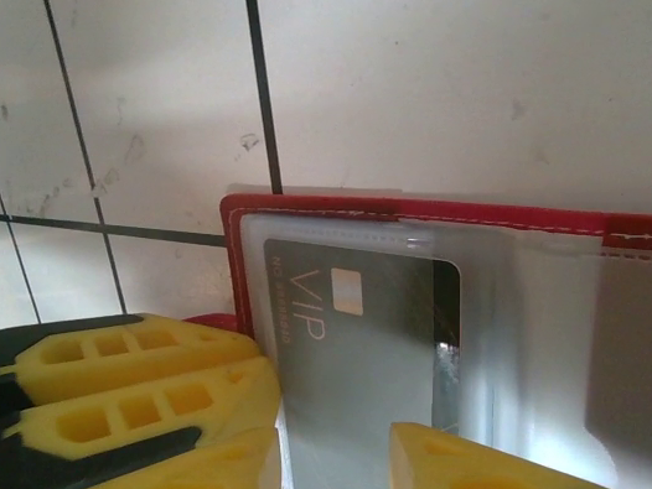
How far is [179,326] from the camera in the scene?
145 millimetres

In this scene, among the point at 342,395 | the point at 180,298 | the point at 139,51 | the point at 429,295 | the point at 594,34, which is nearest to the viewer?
the point at 594,34

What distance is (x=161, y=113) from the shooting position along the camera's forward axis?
0.156 meters

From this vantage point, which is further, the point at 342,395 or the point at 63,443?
the point at 342,395

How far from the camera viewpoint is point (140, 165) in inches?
6.72

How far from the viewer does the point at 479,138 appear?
0.322 ft

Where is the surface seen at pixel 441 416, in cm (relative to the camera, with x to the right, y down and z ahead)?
(2.7, 4.0, 11.1)

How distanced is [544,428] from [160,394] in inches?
3.38

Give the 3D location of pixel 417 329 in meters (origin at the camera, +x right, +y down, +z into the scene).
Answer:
(0.020, 0.019, 0.108)

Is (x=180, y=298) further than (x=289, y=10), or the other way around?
(x=180, y=298)

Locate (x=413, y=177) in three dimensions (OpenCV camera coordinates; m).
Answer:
(0.019, -0.015, 0.109)

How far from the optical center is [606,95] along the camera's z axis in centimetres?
8.3

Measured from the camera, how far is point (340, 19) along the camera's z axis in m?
0.109

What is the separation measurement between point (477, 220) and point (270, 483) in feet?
0.209

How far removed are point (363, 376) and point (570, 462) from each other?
49 millimetres

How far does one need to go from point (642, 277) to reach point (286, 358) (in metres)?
0.090

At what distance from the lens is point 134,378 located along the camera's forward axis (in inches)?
4.98

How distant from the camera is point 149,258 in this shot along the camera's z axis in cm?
18.5

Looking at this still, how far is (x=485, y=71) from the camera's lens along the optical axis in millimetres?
94

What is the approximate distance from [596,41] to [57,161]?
20.1cm

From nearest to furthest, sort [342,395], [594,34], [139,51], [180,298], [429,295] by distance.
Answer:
[594,34] < [429,295] < [342,395] < [139,51] < [180,298]

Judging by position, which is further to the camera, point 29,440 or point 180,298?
point 180,298

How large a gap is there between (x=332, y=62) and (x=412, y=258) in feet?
0.159
